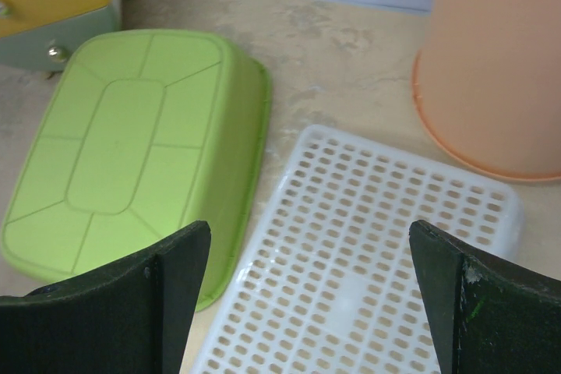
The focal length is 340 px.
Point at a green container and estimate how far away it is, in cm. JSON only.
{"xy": [142, 165], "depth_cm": 35.8}
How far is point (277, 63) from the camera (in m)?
0.465
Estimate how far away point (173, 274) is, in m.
0.110
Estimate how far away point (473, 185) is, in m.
0.272
